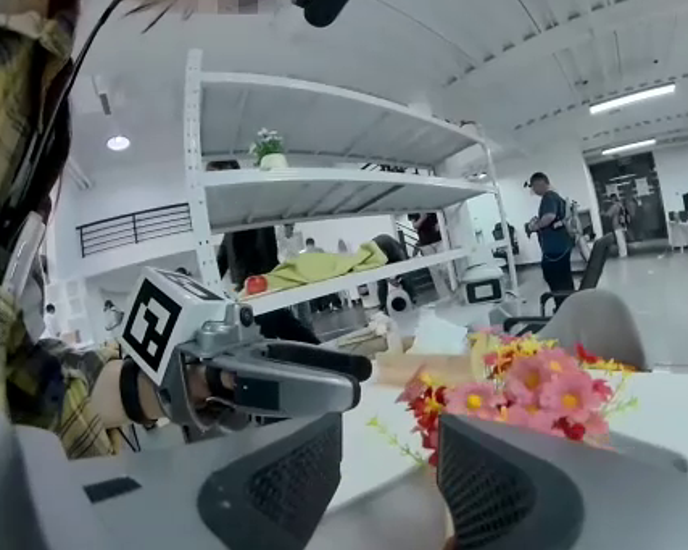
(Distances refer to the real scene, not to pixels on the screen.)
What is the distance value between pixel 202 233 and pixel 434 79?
2.876 meters

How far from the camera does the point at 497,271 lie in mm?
1416

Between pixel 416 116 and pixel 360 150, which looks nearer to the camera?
pixel 416 116

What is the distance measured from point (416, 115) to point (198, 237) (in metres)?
1.300

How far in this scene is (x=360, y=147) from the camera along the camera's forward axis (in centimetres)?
160.5

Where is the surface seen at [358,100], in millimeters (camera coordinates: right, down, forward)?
(46, -843, 1060)

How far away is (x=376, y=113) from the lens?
1202 millimetres

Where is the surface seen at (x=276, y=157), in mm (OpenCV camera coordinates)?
(-251, -425, 850)

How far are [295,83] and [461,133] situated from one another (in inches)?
48.00

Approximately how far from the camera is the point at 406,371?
0.507 meters

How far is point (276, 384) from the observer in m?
0.129

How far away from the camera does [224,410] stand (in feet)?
0.466

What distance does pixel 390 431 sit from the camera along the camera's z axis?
35.9cm

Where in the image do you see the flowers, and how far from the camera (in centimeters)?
(540, 375), 10.6 centimeters

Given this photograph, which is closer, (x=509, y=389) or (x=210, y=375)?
(x=509, y=389)

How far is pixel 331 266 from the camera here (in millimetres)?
1037

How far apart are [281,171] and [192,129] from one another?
328 millimetres

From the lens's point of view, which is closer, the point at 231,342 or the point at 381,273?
the point at 231,342
